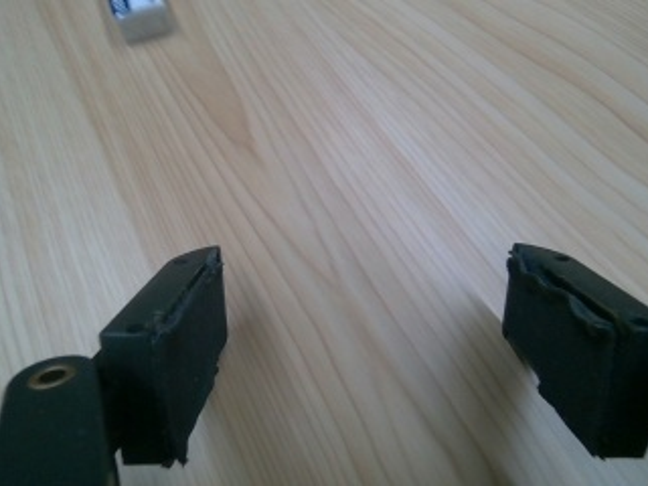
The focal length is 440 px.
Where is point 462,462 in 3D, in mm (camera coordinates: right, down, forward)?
(29, 46, 91)

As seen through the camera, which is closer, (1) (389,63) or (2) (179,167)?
(2) (179,167)

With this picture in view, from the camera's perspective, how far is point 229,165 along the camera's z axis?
129 mm

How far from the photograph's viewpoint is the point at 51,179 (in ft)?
0.41

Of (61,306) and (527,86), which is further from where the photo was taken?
(527,86)

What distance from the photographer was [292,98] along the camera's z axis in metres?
0.14

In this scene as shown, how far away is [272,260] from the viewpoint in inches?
4.47

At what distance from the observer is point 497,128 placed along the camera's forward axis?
0.446 feet

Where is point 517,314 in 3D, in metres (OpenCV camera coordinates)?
(0.039, 0.014, 0.088)

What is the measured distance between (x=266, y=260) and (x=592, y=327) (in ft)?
0.24

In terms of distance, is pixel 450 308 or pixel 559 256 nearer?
pixel 559 256

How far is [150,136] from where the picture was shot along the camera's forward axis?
0.440 ft

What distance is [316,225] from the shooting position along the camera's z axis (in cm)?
11.9

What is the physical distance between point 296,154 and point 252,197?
0.064 feet

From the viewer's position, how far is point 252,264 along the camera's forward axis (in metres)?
0.11
